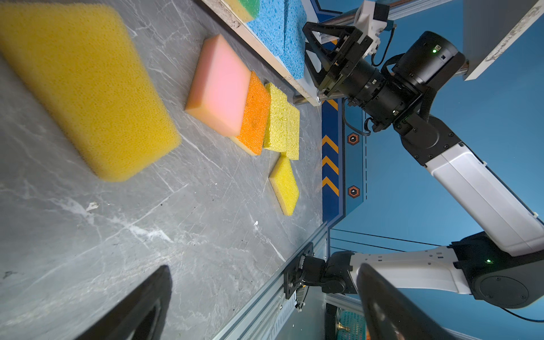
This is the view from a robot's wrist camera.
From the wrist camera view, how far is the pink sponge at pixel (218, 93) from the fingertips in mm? about 202 mm
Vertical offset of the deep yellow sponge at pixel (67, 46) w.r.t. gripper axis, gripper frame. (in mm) 98 mm up
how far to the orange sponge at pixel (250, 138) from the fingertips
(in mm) about 235 mm
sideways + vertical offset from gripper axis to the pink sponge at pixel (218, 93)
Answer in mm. 54 mm to the left, 58 mm up
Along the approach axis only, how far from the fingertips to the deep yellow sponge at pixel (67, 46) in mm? about 84 mm
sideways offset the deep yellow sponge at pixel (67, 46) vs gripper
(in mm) 127 mm to the left
